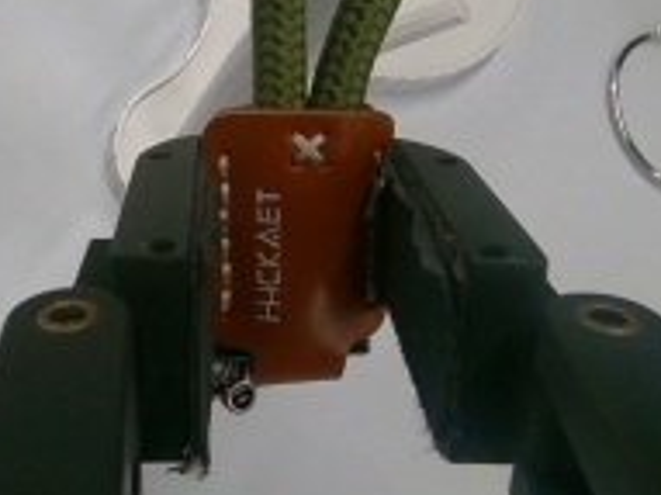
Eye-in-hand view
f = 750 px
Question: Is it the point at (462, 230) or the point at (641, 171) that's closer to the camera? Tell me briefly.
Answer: the point at (462, 230)

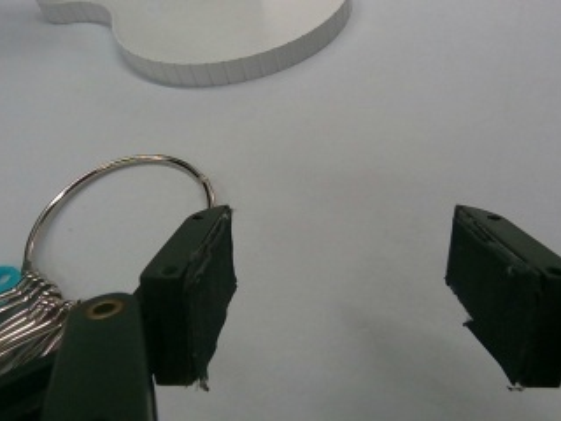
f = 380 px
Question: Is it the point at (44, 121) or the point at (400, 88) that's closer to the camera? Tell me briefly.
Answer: the point at (400, 88)

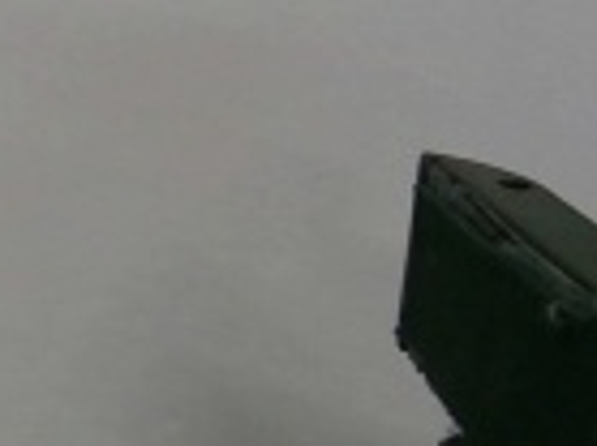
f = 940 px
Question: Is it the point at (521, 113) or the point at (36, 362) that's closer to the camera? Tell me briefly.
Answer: the point at (36, 362)

